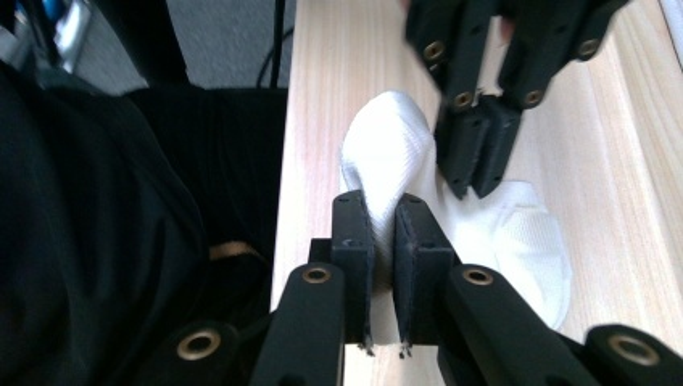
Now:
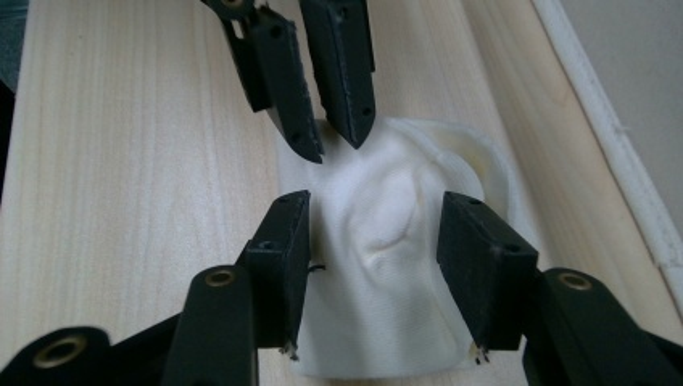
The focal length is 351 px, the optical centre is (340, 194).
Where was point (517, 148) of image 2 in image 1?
[653, 171]
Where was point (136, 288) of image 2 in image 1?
hidden
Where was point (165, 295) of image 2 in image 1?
hidden
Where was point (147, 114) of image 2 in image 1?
hidden
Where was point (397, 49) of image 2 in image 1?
[562, 83]
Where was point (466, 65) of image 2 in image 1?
[617, 102]
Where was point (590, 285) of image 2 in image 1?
on the gripper
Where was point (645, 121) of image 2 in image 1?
out of view
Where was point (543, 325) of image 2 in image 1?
on the gripper
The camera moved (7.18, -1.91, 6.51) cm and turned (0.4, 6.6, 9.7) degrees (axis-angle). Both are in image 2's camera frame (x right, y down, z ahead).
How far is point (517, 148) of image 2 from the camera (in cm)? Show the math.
In image 1: (653, 171)
Lens distortion: small
Corrected for the turn = (653, 171) rotated by (-0.4, -6.6, -9.7) degrees = (580, 131)
Disparity in x = 580 - 517 = 63 px
Pixels from centre = 580 - 340 = 240 px
Depth = (focal length * move right - pixels from centre * move ahead) / disparity = (351 * 7.18 - 240 * 6.51) / 63 = (2520.18 - 1562.4) / 63 = 957.78 / 63 = 15.2 cm
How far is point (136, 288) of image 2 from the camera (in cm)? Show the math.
In image 1: hidden, so can't triangulate
Depth by eye: about 12.7 cm
